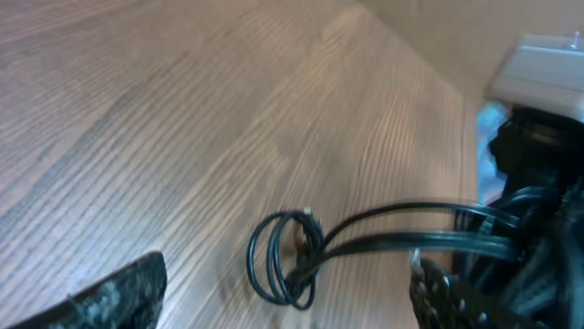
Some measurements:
How far are the point at 537,311 and the point at 237,71 from each other (cm)? Around 38.7 cm.
How far are the point at 365,192 and the point at 521,293 from each other (cm)? Around 28.8 cm.
How far are the point at 301,200 and the point at 274,93 from each other (cm)? Around 16.3 cm.
Checking: how far is the point at 274,93 from my camera right now (cm)? Around 42.6 cm.
What distance separates the point at 537,311 from the camera (cm)? Around 13.8 cm.
